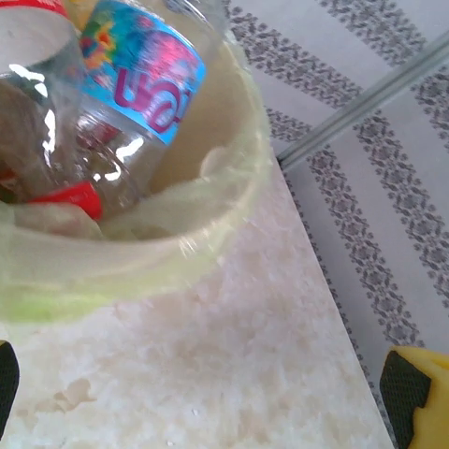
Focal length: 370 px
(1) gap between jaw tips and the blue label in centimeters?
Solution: approx. 13.8 cm
